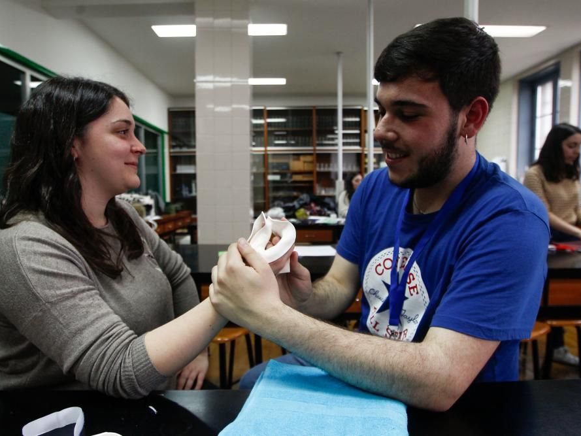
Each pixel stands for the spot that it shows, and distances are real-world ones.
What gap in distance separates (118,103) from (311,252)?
145cm

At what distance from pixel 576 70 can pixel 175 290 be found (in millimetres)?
6638

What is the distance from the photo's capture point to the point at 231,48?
4.11 meters

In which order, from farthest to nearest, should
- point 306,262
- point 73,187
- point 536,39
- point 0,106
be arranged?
point 536,39, point 0,106, point 306,262, point 73,187

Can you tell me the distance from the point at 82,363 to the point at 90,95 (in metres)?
0.72

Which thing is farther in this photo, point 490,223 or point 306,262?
point 306,262

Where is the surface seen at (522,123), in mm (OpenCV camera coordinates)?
(4202, -1717, 7128)

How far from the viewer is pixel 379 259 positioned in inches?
44.2

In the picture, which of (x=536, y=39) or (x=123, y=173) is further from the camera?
(x=536, y=39)

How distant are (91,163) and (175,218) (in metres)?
4.91

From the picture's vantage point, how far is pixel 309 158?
8336 mm

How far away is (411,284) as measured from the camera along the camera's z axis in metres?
0.99

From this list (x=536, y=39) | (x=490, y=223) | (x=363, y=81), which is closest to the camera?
(x=490, y=223)

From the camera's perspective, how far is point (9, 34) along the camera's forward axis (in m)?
3.40

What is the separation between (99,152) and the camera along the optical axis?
1.10 meters

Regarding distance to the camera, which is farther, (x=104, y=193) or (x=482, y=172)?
(x=104, y=193)

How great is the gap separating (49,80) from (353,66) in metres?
6.22

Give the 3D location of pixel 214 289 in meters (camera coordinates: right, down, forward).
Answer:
(-0.16, 0.15, 0.82)

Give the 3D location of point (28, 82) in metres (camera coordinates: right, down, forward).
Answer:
(-2.55, -1.32, 3.75)

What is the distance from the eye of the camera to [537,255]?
82 cm

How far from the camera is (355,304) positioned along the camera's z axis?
6.54ft

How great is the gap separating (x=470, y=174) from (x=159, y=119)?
7.66 m

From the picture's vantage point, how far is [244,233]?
13.9ft
